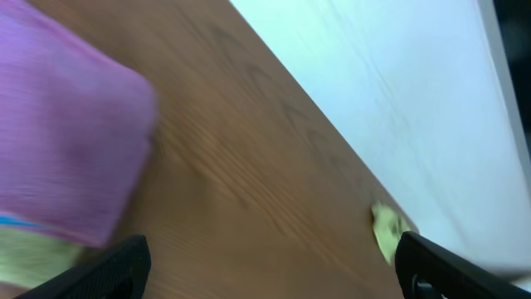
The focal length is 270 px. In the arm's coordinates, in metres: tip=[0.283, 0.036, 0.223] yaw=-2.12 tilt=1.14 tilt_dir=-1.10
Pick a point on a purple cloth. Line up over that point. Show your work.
Purple cloth: at (78, 109)
Where the gripper would land: (76, 257)
Gap right in the image ~ -0.045 m
Gap up in the image ~ 0.089 m
Image right, in the arm's axes = (cos(yaw), sin(yaw)) = (cos(-2.12), sin(-2.12)) = (-0.522, -0.853)
Image up, in the arm's axes = (-sin(yaw), cos(yaw)) = (0.853, -0.522)
Move = gap right * image right + gap up * image up = -0.045 * (-0.522, -0.853) + 0.089 * (0.853, -0.522) = (0.099, -0.008) m
Target = tip + move = (0.283, 0.036) + (0.099, -0.008) = (0.382, 0.028) m
Distance to move = sqrt(0.099**2 + (-0.008)**2) = 0.099 m
Lined up already (within 0.02 m)? 0.099 >= 0.02, so no
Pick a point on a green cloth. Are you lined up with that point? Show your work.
Green cloth: at (37, 256)
Where the gripper would land: (76, 257)
Gap right in the image ~ -0.025 m
Gap up in the image ~ 0.000 m
Image right, in the arm's axes = (cos(yaw), sin(yaw)) = (cos(-2.12), sin(-2.12)) = (-0.522, -0.853)
Image up, in the arm's axes = (-sin(yaw), cos(yaw)) = (0.853, -0.522)
Move = gap right * image right + gap up * image up = -0.025 * (-0.522, -0.853) + 0.000 * (0.853, -0.522) = (0.013, 0.021) m
Target = tip + move = (0.283, 0.036) + (0.013, 0.021) = (0.296, 0.057) m
Distance to move = sqrt(0.013**2 + 0.021**2) = 0.025 m
Lined up (within 0.02 m)? 0.025 >= 0.02, so no
